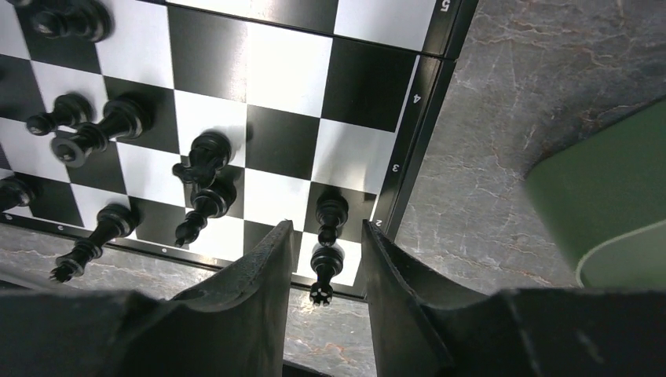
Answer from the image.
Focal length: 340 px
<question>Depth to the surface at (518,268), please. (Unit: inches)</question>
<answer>7.6</answer>
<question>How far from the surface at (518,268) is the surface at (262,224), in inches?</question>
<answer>5.8</answer>
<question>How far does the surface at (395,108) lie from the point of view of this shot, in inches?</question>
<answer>5.3</answer>
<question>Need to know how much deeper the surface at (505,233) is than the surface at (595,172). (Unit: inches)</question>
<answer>2.1</answer>
